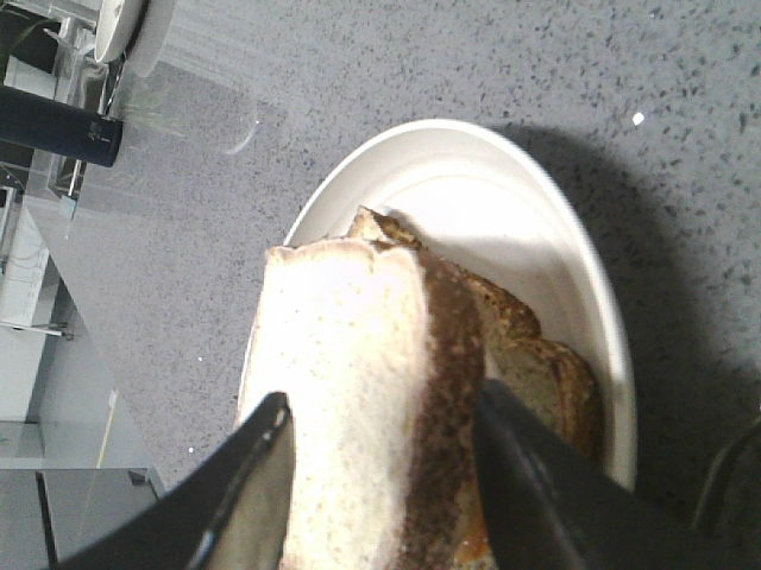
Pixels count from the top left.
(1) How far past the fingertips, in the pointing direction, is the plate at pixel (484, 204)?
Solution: 101 mm.
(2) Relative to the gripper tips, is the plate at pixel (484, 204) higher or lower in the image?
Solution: Higher.
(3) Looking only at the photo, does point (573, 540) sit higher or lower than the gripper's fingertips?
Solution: Lower.
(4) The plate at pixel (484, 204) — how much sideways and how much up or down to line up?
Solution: Right: 34 mm and up: 21 mm.
